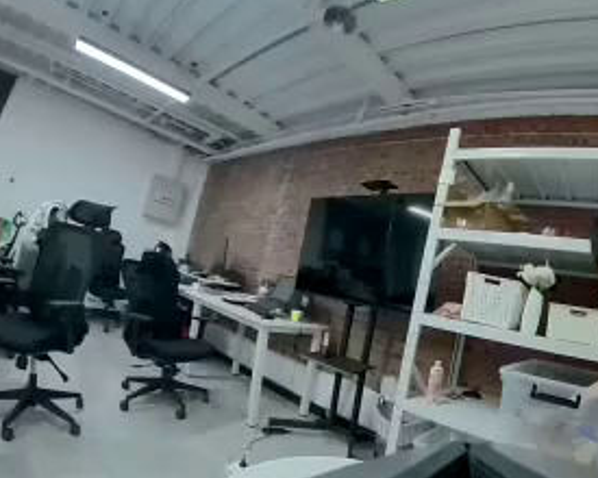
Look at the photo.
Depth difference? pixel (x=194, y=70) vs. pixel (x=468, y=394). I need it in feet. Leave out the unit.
6.9

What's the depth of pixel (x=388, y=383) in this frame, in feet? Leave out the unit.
7.0

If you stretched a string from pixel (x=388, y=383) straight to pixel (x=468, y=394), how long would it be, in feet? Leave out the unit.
2.4

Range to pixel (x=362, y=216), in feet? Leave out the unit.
7.0

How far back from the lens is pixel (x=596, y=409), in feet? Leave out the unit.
2.0

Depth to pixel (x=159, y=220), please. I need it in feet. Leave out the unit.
16.4

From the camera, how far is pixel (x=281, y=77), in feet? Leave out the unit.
10.8

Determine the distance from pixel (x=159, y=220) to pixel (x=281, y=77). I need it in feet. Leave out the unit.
8.9

